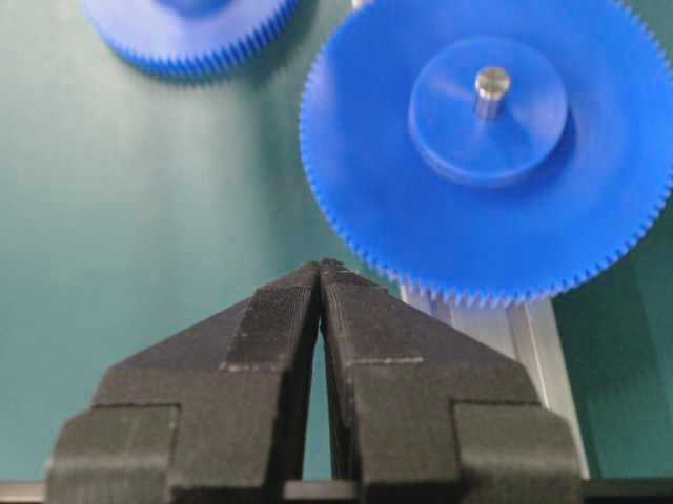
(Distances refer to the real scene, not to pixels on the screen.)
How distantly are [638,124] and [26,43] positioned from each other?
30.8 centimetres

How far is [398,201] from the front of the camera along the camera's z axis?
0.27m

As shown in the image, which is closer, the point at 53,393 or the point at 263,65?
the point at 53,393

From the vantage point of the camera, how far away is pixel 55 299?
329 millimetres

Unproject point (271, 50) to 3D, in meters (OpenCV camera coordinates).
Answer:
(-0.031, -0.107, 0.348)

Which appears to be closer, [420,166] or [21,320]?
[420,166]

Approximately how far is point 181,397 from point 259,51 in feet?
0.98

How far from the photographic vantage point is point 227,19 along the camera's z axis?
1.108 feet

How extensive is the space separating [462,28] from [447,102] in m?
0.04

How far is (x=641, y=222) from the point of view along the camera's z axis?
0.25 metres

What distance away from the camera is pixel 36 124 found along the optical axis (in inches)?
13.97

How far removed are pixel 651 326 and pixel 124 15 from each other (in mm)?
297

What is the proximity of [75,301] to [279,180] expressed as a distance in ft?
0.37

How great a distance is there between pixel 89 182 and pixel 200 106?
67 millimetres

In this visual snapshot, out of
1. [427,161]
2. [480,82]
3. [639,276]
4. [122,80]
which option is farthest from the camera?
[122,80]

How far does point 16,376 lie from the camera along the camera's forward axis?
1.055 ft

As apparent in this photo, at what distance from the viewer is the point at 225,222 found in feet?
1.08

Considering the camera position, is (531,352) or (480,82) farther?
(531,352)

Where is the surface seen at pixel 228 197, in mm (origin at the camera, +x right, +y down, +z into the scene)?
(-51, -31, 331)

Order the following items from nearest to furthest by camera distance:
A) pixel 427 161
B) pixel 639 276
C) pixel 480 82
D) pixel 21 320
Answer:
pixel 480 82, pixel 427 161, pixel 639 276, pixel 21 320

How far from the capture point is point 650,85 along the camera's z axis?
0.26 meters

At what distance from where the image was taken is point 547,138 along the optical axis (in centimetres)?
25.4

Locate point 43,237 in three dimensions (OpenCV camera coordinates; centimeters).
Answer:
(-14.3, -1.2, 33.8)
